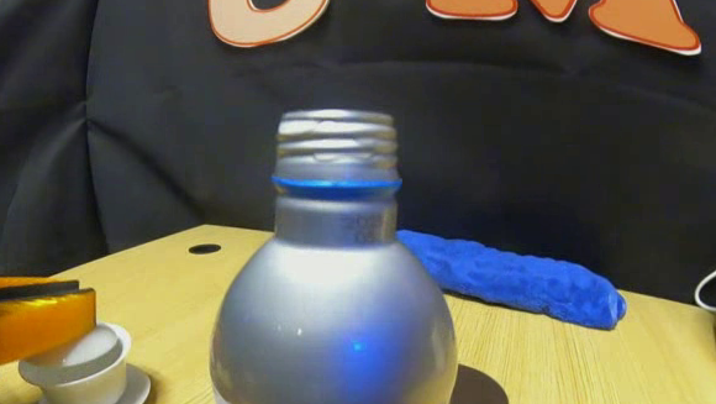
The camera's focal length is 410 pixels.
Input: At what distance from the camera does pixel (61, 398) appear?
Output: 166 mm
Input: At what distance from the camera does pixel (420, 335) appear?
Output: 81 mm
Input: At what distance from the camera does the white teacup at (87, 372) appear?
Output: 174 mm
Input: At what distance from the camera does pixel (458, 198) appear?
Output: 556 mm
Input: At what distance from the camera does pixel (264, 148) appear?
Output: 667 mm
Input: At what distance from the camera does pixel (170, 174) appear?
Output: 681 mm
